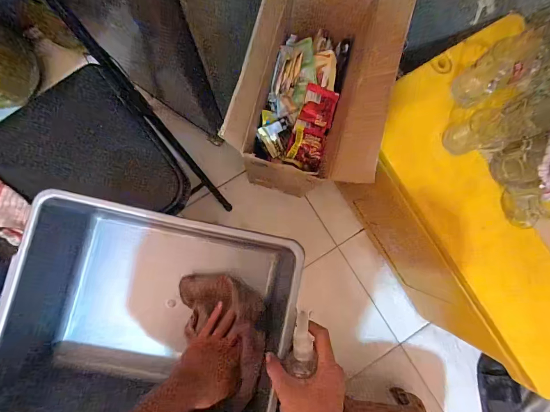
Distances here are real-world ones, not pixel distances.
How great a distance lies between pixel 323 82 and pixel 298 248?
21.56 inches

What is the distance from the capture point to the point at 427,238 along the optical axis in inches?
37.74

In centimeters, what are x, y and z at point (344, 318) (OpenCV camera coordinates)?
(25.5, 41.2, 110.0)

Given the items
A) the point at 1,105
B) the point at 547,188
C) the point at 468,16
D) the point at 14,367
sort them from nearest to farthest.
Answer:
the point at 14,367
the point at 547,188
the point at 468,16
the point at 1,105

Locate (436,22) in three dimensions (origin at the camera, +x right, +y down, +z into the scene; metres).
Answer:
(0.442, -0.502, 0.819)

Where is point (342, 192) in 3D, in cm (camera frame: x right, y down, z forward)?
(25.0, -5.0, 111.5)

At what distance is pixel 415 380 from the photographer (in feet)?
3.402

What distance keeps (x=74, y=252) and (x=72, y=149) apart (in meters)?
0.298

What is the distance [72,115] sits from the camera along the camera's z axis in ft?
2.209

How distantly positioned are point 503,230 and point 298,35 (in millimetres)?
746

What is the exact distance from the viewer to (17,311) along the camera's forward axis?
1.535 ft

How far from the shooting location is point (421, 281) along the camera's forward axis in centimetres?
99.6

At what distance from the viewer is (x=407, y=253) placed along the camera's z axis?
3.350 ft

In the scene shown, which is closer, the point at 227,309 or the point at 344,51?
the point at 227,309

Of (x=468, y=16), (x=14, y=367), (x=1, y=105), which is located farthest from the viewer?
(x=1, y=105)

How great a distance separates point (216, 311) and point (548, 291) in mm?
741

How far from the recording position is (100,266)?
53.8cm

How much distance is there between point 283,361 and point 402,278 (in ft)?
2.511

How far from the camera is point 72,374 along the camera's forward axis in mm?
509

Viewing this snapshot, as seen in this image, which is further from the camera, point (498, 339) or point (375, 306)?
point (375, 306)

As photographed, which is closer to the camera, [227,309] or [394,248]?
[227,309]

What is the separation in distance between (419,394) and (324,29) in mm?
1206

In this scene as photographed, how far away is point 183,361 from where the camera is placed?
47.4 cm
